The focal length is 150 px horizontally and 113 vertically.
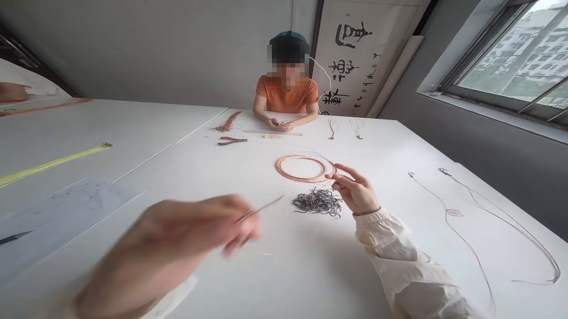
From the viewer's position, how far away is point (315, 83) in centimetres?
88.7

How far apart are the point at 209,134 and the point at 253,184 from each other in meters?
0.454

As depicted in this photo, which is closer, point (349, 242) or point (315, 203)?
point (349, 242)

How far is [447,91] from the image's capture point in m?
1.031

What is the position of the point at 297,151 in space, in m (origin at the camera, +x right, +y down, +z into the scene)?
(0.061, -0.047, 0.639)

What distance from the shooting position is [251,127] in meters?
0.828

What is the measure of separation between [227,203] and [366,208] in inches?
10.12

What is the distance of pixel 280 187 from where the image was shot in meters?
0.470

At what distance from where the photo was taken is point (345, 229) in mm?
346

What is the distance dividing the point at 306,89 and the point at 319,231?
0.977 metres

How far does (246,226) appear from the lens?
0.315 ft

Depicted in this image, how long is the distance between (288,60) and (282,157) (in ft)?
2.082

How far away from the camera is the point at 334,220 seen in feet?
1.204

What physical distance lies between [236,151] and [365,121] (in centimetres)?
88.1

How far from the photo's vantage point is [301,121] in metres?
0.858

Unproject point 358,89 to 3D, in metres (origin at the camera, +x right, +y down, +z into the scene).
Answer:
(0.809, -0.994, 1.594)

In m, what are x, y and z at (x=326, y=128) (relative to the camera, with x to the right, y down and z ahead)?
(0.248, -0.234, 0.856)

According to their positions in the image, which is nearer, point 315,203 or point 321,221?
point 321,221

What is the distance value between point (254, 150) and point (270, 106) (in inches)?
23.18

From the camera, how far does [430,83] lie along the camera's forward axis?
1048 mm
